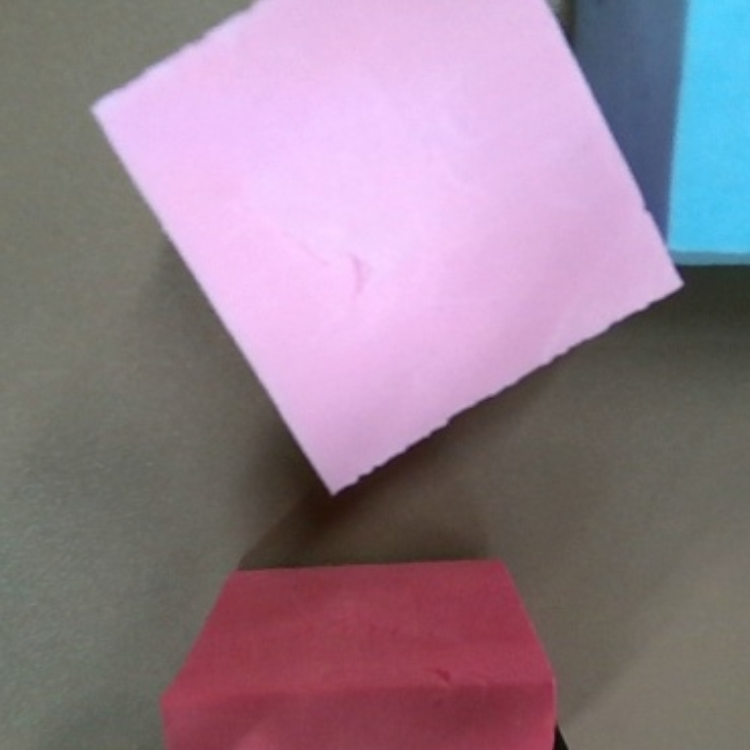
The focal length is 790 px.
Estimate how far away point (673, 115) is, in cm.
11.1
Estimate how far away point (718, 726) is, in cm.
19.7
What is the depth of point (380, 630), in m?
0.142
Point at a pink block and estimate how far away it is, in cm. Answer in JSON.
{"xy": [384, 212], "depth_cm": 10.7}
